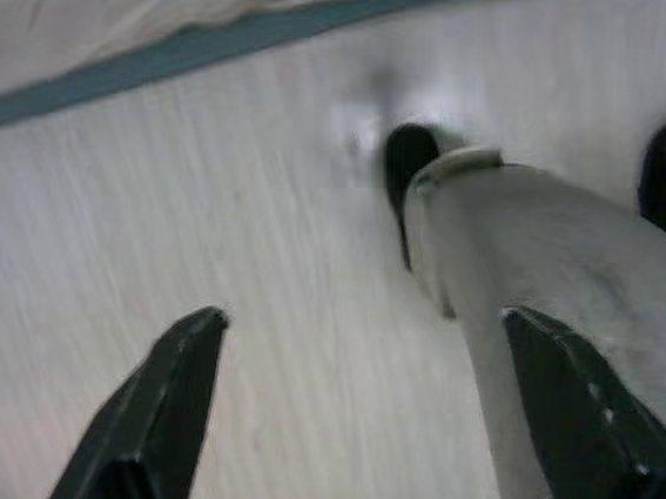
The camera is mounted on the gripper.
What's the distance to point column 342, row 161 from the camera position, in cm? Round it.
~62 centimetres
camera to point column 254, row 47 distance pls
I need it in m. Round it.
~0.59 metres
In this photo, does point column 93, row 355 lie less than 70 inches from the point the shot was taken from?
yes
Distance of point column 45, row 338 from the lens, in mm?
~739 millimetres
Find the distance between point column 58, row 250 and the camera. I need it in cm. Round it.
~70 centimetres
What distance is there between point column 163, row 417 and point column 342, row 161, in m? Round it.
~0.57 metres
